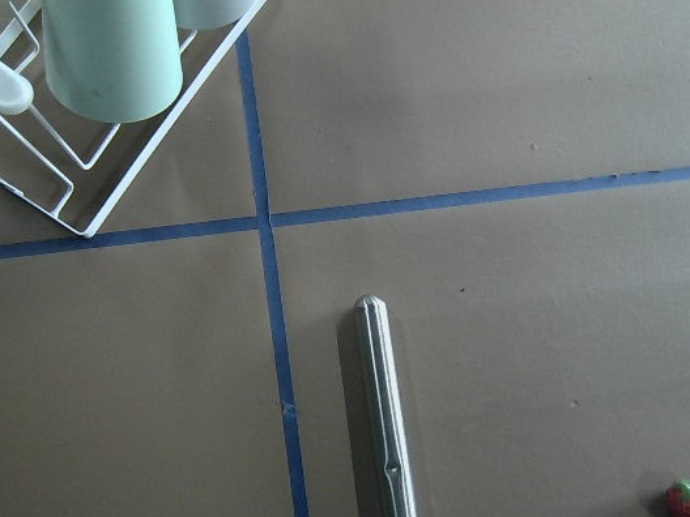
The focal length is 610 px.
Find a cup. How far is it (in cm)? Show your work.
Position in the image: (111, 52)
Edge pixels: (45, 52), (178, 52)
Span in pixels = 178 − 45 = 133 px
True span ≈ 6.8 cm
Depth = focal length × true span ÷ span in pixels = 610 × 6.8 ÷ 133 = 31.2 cm
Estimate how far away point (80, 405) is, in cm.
41.3
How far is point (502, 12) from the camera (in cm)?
46.1
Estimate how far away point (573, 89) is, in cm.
45.9
